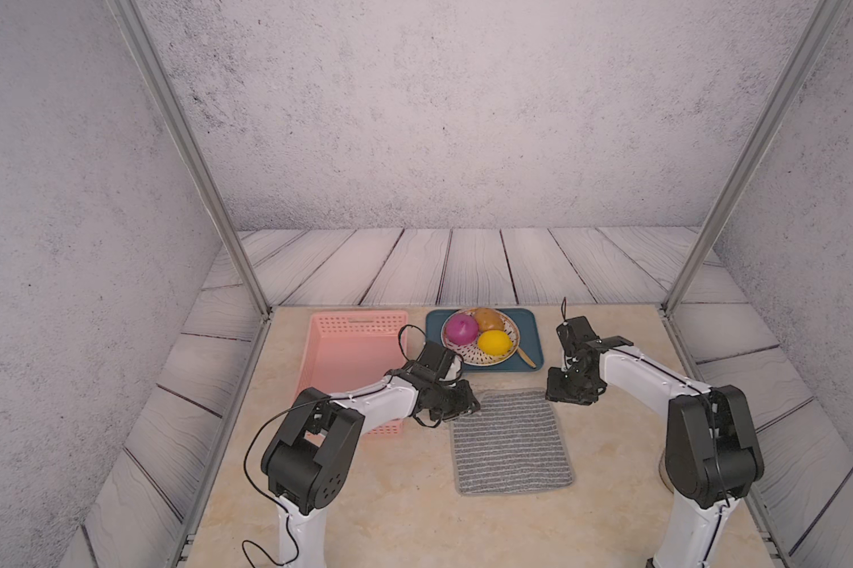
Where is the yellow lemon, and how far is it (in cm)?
(492, 342), 110.0 cm
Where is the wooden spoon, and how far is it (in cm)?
(521, 353), 112.5 cm
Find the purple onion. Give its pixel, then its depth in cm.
(461, 329), 109.5 cm
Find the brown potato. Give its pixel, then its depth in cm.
(489, 319), 113.8 cm
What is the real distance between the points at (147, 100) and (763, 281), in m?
1.287
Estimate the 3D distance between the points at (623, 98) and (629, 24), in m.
0.125
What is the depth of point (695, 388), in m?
0.559
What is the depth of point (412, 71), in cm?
82.2
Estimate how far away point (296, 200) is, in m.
1.024
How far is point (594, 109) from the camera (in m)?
0.872
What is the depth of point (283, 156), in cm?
94.0
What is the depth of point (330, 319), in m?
1.122
